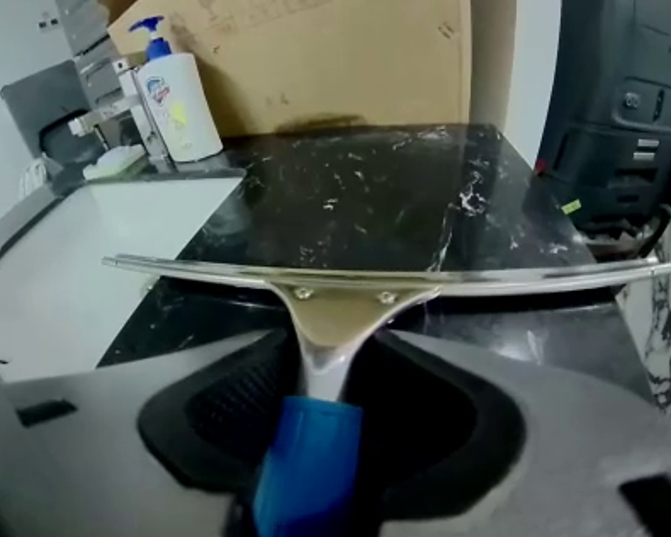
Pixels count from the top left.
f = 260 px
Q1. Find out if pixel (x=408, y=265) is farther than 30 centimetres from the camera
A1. No.

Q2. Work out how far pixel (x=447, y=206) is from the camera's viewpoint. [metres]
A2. 0.179 metres.

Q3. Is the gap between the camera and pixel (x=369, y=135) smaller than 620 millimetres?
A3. Yes.

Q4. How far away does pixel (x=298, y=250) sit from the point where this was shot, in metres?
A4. 0.174 metres.

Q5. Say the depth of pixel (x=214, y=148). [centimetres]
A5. 30.5 centimetres.

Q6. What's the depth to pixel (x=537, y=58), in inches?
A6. 11.5 inches.

